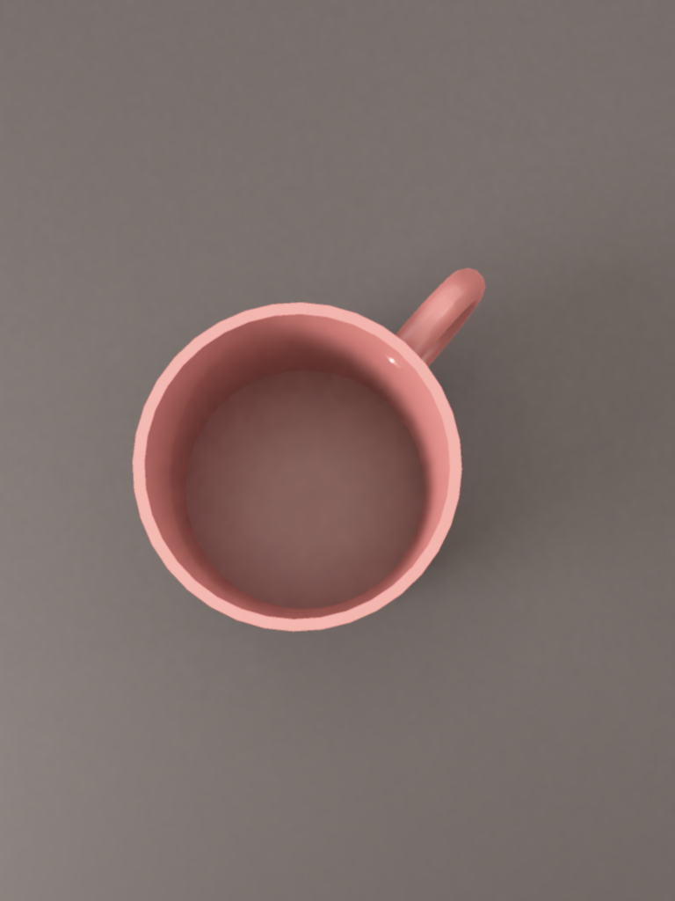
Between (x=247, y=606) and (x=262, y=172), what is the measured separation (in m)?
0.169

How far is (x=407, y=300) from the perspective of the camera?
512mm

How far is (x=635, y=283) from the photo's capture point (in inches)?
20.18

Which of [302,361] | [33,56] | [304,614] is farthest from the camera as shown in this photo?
[33,56]

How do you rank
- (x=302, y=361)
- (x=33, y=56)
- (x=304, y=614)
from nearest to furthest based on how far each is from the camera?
(x=304, y=614)
(x=302, y=361)
(x=33, y=56)

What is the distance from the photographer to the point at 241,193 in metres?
0.515

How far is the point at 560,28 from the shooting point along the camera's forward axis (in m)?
0.520

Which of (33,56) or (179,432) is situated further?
(33,56)

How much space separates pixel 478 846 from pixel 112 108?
0.905ft

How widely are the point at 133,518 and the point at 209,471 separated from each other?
0.030 meters

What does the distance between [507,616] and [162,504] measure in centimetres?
13.8

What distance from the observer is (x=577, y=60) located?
0.519m

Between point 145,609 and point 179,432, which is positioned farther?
point 145,609

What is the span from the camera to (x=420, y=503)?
502 mm

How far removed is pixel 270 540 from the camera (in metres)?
0.501

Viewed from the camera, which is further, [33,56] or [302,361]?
[33,56]

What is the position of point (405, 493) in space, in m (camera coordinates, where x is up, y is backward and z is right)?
(-0.014, -0.503, 0.023)

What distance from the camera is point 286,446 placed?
0.504 metres

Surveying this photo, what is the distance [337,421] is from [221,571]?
63mm

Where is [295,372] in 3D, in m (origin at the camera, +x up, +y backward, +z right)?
(0.026, -0.506, -0.014)

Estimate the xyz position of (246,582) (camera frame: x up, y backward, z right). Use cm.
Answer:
(-4.4, -50.0, -3.0)

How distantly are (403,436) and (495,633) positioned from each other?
0.236ft

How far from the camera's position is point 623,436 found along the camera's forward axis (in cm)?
50.8
